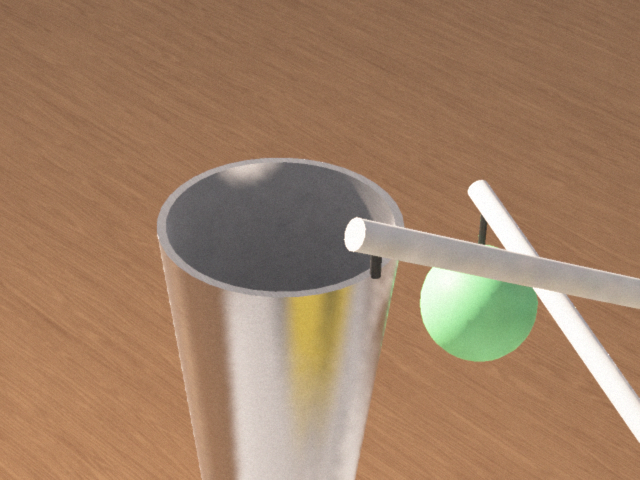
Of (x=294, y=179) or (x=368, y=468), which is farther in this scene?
(x=368, y=468)

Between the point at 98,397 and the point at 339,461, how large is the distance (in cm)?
172.5

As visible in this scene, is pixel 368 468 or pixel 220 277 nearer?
pixel 220 277

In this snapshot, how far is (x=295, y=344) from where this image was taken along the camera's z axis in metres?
0.524

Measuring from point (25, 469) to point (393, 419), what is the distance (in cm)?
50.8

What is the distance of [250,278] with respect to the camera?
0.596 meters

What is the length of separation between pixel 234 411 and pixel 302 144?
2.297 m

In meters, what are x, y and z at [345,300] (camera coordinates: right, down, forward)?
(0.008, 0.020, 0.519)

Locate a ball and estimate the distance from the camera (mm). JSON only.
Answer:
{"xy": [476, 314], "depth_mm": 752}

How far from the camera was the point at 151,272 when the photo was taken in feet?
8.237

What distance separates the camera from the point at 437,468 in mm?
2159

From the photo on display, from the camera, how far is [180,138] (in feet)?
9.324

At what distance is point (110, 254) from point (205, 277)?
2052 mm

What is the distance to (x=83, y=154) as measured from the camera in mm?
2791

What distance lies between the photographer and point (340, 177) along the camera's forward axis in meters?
0.572

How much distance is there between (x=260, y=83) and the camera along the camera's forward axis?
3010mm

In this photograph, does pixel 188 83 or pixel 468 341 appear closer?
pixel 468 341

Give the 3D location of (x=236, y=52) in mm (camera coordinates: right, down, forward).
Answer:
(-162, -363, 3108)
